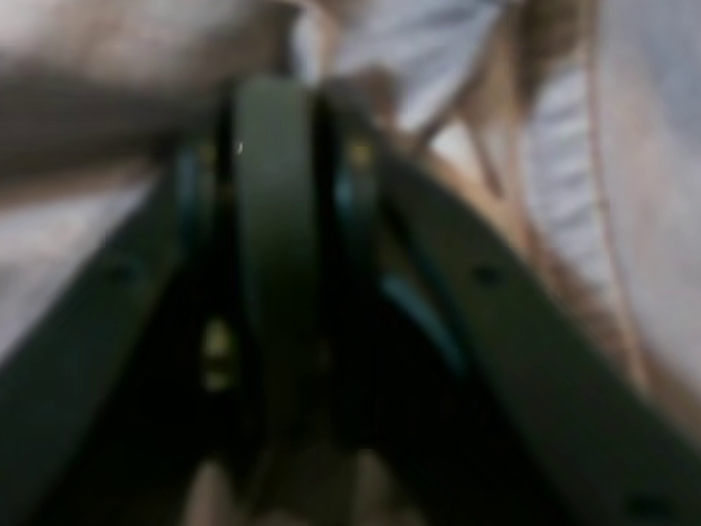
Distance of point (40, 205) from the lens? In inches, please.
4.5 inches.

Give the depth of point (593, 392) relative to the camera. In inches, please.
2.7 inches.

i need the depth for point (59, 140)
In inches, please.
4.4 inches.

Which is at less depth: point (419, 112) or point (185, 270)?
Point (185, 270).

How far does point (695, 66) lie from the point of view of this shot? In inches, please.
5.2 inches.

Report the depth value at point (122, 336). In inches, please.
2.8 inches.

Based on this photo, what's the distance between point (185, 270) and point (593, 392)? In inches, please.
1.6 inches.

